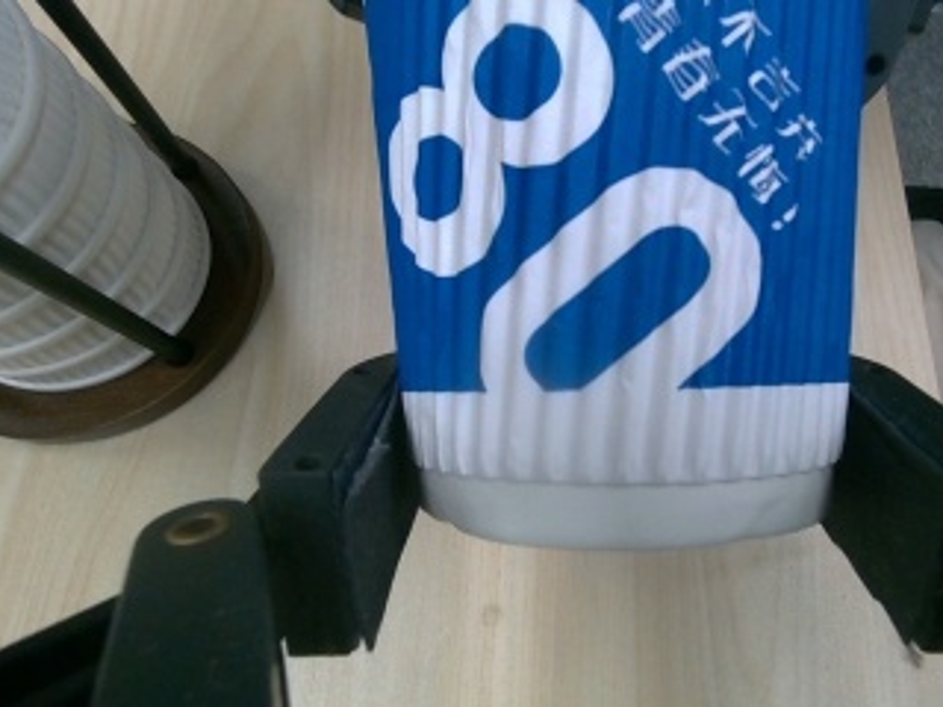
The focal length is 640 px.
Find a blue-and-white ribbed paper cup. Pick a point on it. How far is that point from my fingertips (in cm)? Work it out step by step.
Where the fingertips would meet: pixel (610, 390), depth ≈ 11.2 cm
Blue-and-white ribbed paper cup: pixel (617, 139), depth ≈ 6.3 cm
Ahead = object depth − fingertip depth = 6.3 − 11.2 = -4.9 cm
Right of the fingertips ≈ -0.4 cm
Down from the fingertips ≈ -2.8 cm
Total distance = √(ahead² + right² + down²) = √((-4.9)² + (-0.4)² + (-2.8)²) = 5.7 cm
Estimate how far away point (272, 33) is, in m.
0.244
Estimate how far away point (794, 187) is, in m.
0.066
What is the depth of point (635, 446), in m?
0.066
